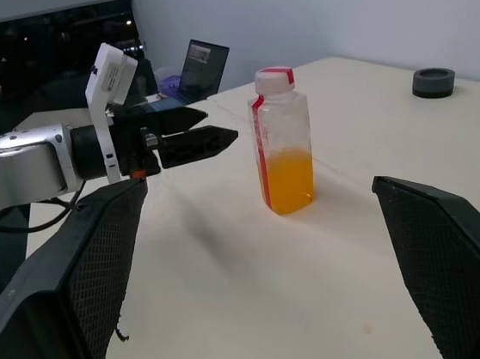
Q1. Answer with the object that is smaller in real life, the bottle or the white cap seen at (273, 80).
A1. the white cap

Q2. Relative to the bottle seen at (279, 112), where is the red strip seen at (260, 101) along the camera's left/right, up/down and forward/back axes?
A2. 0.018 m left; 0.012 m up; 0.007 m forward

